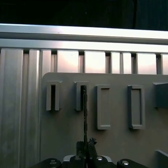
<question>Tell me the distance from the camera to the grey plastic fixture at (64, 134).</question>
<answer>19.5 cm, roughly.</answer>
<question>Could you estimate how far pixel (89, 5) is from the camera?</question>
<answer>About 107.7 cm.</answer>
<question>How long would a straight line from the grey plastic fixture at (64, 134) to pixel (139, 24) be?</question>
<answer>They're about 115.2 cm apart.</answer>
